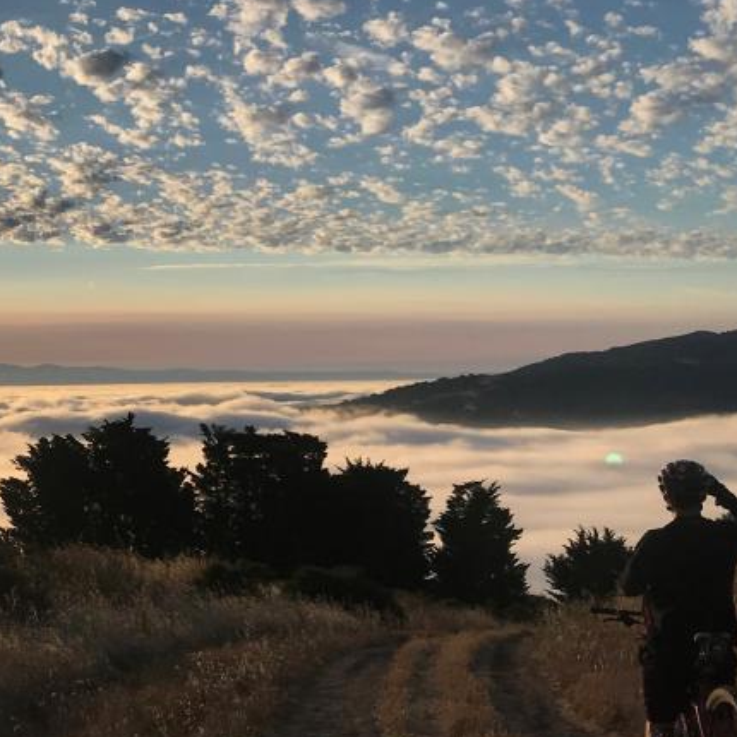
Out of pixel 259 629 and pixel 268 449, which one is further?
pixel 268 449

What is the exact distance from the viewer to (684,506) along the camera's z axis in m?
5.70

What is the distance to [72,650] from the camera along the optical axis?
1283 cm

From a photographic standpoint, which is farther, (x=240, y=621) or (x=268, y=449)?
(x=268, y=449)

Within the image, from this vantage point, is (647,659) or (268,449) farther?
(268,449)

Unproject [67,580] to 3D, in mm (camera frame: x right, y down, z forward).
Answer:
(-6278, 4439, 20435)

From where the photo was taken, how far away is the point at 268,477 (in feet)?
159

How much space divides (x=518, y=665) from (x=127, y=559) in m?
12.9

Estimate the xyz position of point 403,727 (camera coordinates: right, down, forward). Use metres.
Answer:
(0.34, 3.48, 9.23)

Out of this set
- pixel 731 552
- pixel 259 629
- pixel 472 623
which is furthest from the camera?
pixel 472 623

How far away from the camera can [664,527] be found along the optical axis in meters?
5.65

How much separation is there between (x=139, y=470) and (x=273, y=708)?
1407 inches

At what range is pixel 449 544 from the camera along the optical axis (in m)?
56.8

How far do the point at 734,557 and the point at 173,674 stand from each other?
8.25 metres

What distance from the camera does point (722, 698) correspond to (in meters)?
5.27

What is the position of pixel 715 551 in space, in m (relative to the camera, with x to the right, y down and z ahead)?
(2.02, 1.06, 5.52)

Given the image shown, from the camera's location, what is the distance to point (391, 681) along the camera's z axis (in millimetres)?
11833

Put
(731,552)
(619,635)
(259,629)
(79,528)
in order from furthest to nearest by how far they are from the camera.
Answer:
(79,528), (259,629), (619,635), (731,552)

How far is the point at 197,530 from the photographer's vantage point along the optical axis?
46.5 metres

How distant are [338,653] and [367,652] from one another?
588 millimetres

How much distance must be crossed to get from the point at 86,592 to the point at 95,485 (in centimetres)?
2554

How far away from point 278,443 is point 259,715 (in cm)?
4069

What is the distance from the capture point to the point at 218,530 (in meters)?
46.9
